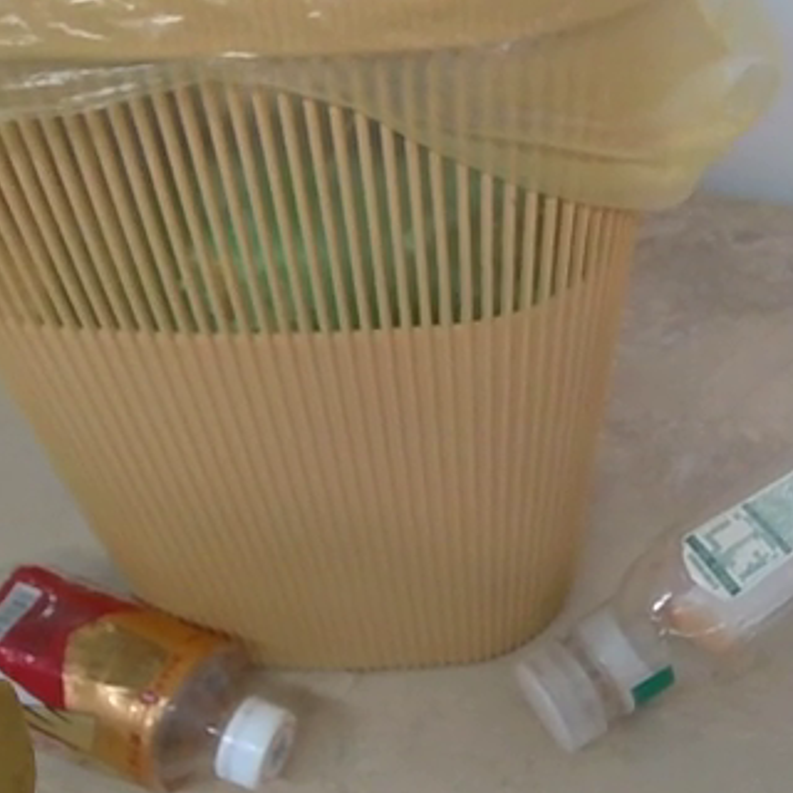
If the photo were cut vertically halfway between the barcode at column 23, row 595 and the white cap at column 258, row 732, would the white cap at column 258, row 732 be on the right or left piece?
right

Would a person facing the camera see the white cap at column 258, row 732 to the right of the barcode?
no

